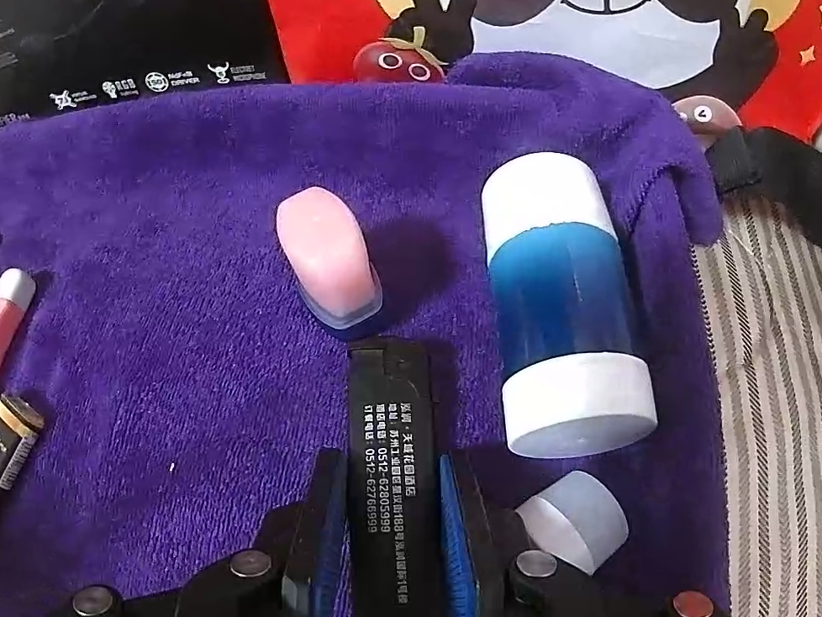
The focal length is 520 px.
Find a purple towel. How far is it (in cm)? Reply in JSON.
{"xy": [183, 374], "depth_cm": 14.6}
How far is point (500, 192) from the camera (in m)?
0.129
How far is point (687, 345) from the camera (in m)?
0.106
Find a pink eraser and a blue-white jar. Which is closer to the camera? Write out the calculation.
Pink eraser: at (319, 234), depth ≈ 12.3 cm
Blue-white jar: at (576, 374), depth ≈ 10.0 cm
Depths: 10.0 < 12.3
Closer to the camera: blue-white jar
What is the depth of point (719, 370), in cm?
13.8
